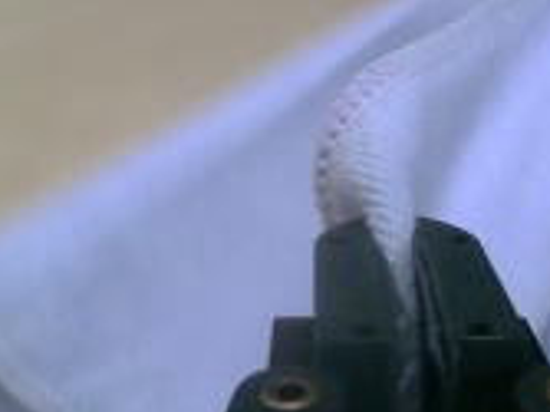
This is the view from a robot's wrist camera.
Operator: What's the camera depth reading for point [11, 255] in inches? Round it. Say it as you would aloud.
Robot: nine inches
Operator: Find the distance between point [436, 380] and the camera. (in inches) Round it. Say it as you would aloud.
Robot: three inches
Operator: Camera distance of point [57, 31] in inches? Round it. Say it as you would aloud.
Robot: thirteen inches
